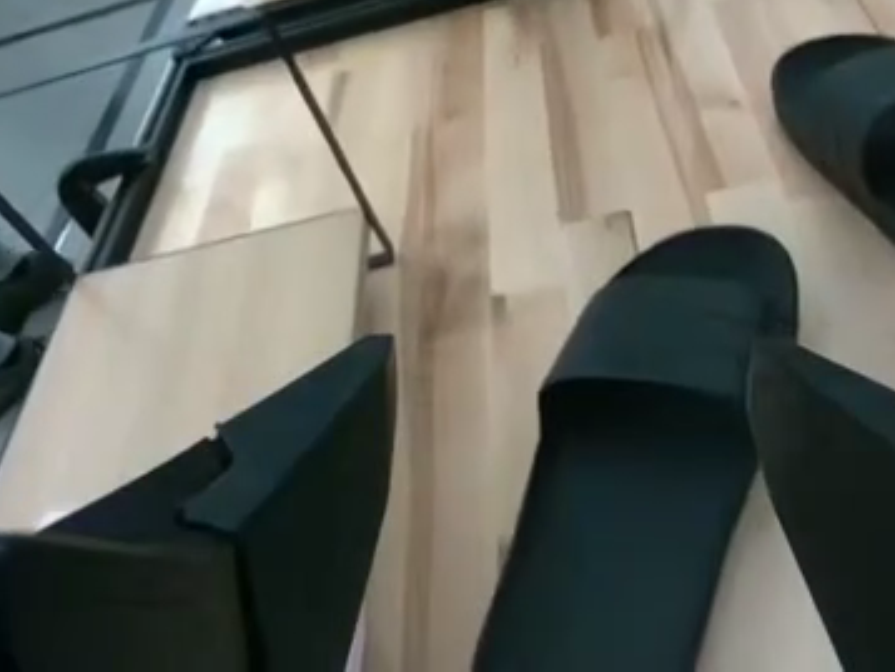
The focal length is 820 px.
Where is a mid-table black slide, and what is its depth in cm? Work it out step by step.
Location: (658, 394)
Endpoints: (540, 430), (748, 486)
Span in pixels = √((748 − 540)² + (486 − 430)²) = 215 px
True span ≈ 8.9 cm
Distance from the camera = focal length × true span ÷ span in pixels = 820 × 8.9 ÷ 215 = 33.9 cm
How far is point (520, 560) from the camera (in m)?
0.329
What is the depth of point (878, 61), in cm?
43.0
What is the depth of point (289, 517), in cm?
6.6
